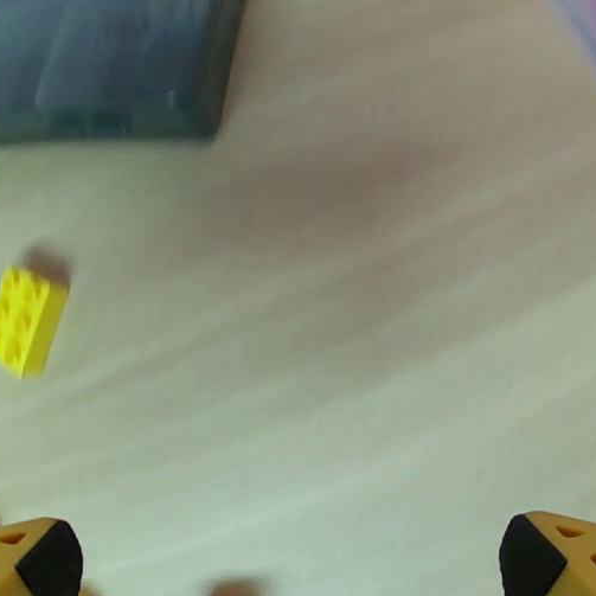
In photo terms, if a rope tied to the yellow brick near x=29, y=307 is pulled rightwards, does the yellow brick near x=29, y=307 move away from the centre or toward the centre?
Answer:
toward the centre
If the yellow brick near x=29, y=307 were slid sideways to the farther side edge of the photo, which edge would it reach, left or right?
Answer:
right
